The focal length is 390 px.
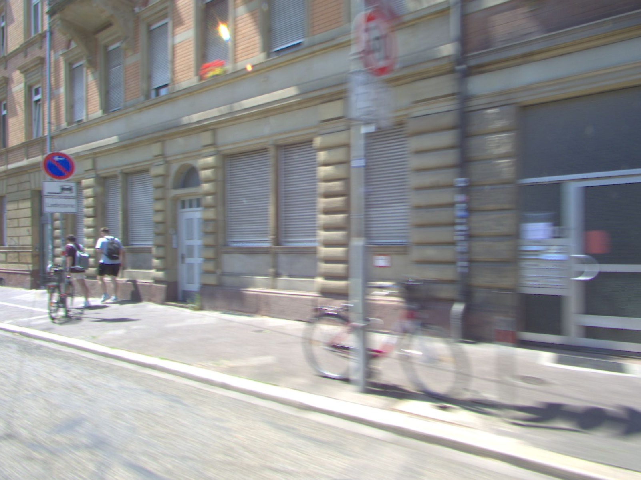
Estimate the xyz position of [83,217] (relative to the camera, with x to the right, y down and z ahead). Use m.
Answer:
(-7.47, -0.68, 12.84)

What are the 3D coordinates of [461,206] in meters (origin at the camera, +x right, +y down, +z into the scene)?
(2.10, -0.48, 5.76)

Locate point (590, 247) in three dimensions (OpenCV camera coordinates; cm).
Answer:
(362, 9, 508)

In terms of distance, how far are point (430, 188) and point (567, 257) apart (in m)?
2.12

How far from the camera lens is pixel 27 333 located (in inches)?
289

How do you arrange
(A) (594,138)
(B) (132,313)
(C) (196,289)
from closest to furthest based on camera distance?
(A) (594,138)
(B) (132,313)
(C) (196,289)

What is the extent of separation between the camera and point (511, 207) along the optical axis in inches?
213

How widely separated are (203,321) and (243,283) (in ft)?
3.78

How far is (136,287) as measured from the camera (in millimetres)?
10507

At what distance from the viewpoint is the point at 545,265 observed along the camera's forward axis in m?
5.37

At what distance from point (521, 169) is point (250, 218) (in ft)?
17.9

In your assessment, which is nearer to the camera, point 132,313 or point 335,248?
point 335,248

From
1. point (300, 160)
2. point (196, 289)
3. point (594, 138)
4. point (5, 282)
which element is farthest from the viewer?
point (5, 282)

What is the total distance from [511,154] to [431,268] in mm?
1947

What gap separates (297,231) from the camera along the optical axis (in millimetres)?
7908

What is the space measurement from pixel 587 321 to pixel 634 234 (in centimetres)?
121

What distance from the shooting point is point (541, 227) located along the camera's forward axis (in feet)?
17.7

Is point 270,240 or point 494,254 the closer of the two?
point 494,254

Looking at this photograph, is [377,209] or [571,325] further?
[377,209]

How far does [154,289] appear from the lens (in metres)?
10.1

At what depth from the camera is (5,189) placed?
1563cm

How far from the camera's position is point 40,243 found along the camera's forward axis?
14428 millimetres

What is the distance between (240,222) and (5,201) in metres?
12.5
